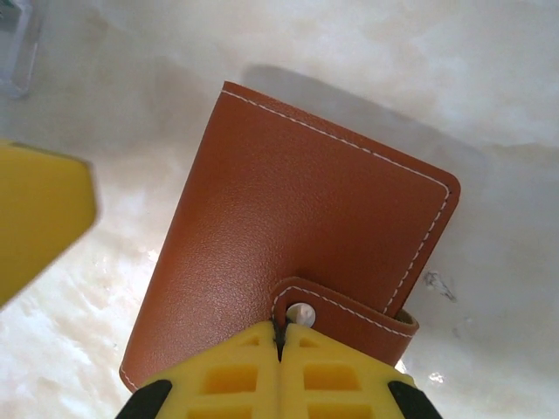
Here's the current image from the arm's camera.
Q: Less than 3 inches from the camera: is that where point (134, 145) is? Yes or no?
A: No
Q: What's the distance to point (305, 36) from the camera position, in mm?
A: About 108 millimetres
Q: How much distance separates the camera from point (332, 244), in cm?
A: About 9.4 centimetres
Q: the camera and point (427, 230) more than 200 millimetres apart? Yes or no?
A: No
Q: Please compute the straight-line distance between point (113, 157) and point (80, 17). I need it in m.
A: About 0.052 metres
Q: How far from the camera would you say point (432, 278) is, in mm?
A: About 108 millimetres
